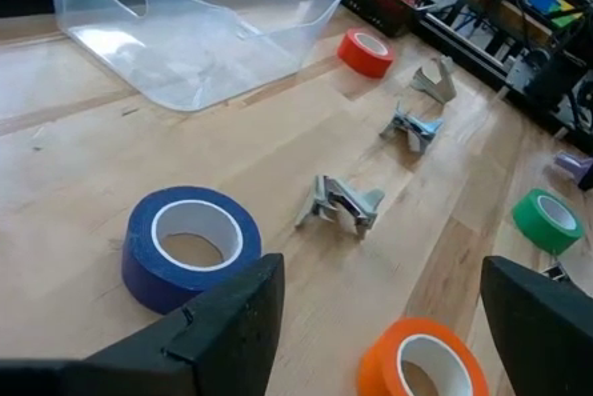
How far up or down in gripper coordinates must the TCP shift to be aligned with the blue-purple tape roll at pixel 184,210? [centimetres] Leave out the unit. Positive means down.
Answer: 2.1
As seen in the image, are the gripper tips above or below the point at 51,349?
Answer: above
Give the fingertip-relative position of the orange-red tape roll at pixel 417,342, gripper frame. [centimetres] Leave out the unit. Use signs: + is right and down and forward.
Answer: 2.8, 8.9, 9.2
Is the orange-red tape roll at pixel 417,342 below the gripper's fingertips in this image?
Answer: yes
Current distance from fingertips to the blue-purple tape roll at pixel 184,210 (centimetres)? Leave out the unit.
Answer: 14.3
